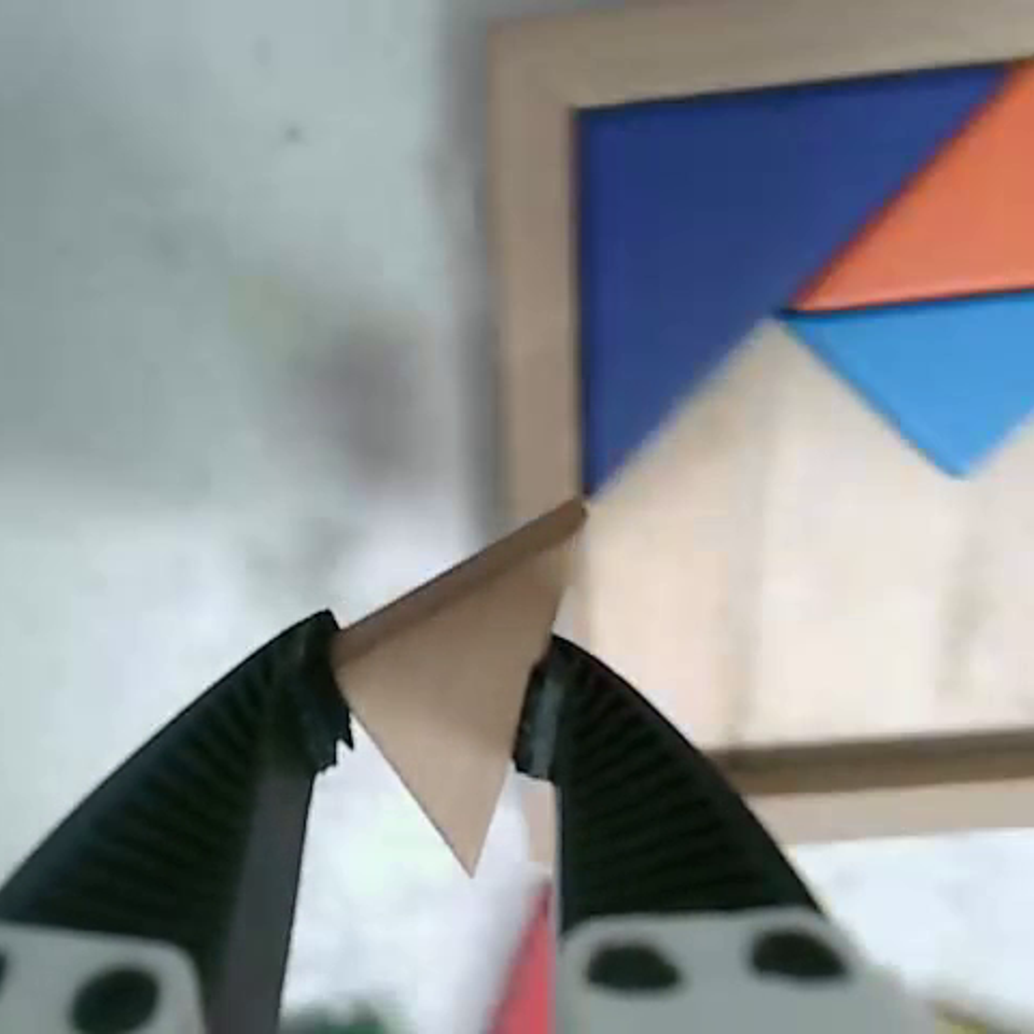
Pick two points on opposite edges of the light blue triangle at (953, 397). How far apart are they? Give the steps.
Physical size ≈ 2.4 cm
Endpoints: (944, 300), (960, 472)
Size in pixels = √((960 − 944)² + (472 − 300)²) = 173 px
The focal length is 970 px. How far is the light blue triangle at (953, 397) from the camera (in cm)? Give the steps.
Distance = focal length × physical size ÷ size in pixels = 970 × 2.4 ÷ 173 = 13.5 cm
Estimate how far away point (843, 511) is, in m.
0.142
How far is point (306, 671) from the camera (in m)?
0.112
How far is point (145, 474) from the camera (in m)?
0.135
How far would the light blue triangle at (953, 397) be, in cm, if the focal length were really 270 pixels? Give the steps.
Distance = focal length × physical size ÷ size in pixels = 270 × 2.4 ÷ 173 = 3.7 cm
